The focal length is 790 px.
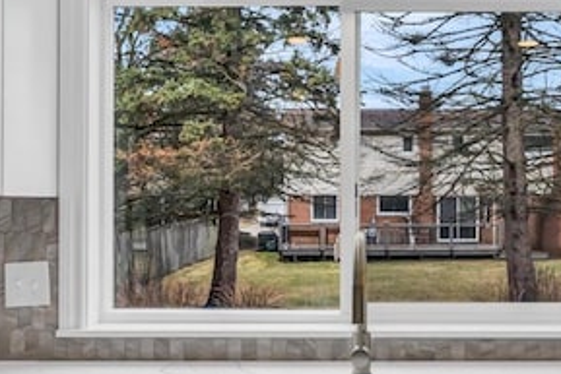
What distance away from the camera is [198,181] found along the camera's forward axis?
2156 millimetres

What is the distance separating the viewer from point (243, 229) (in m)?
2.15

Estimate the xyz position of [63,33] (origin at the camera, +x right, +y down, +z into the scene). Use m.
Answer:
(-0.55, -0.39, 2.07)

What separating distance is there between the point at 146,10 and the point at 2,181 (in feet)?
2.11

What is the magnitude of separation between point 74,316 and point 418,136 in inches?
39.9

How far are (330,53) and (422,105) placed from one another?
0.28 meters

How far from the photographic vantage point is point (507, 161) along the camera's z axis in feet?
6.81

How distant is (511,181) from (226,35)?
2.83ft

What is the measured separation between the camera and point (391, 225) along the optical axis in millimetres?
2109

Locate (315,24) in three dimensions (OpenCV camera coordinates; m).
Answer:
(0.10, -0.44, 2.11)

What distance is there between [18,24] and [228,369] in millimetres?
935

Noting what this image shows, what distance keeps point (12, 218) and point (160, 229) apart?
37 cm

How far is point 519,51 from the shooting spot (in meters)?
2.07

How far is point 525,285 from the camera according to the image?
2074mm

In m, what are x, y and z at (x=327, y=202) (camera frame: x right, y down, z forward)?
(0.13, 0.04, 2.12)

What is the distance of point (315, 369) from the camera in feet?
6.23

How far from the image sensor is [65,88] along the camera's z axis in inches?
81.7

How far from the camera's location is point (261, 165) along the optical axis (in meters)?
2.13
